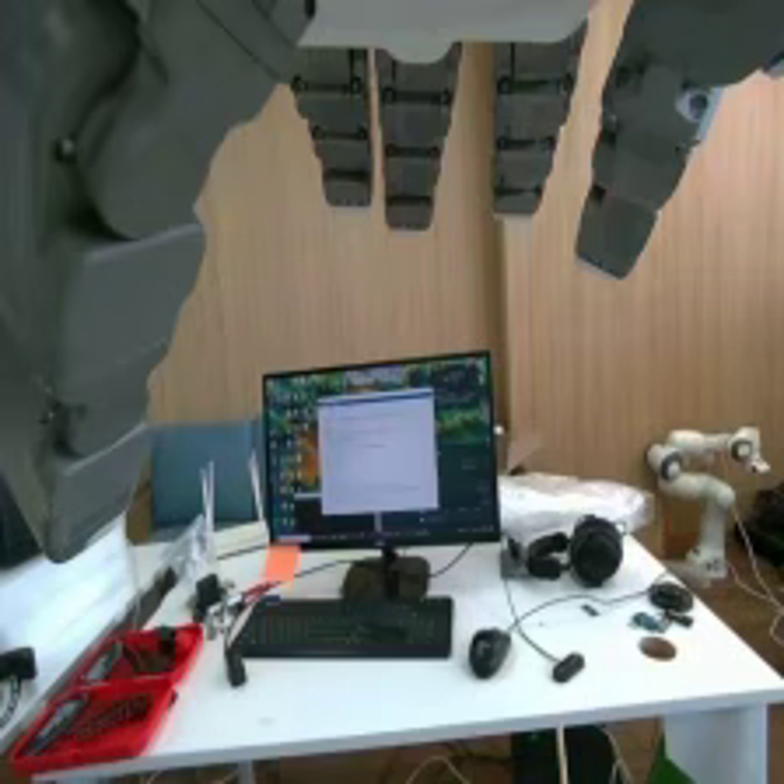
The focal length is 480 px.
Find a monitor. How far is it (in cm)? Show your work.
Position in the image: (386, 456)
Opposite edges: (268, 459), (491, 448)
Size in pixels = √((491 − 268)² + (459 − 448)²) = 223 px
Real size ≈ 52.6 cm
Distance from the camera = focal length × real size ÷ size in pixels = 480 × 52.6 ÷ 223 = 113.2 cm
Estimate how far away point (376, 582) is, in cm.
112.1
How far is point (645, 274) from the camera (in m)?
2.633
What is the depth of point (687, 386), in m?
2.712
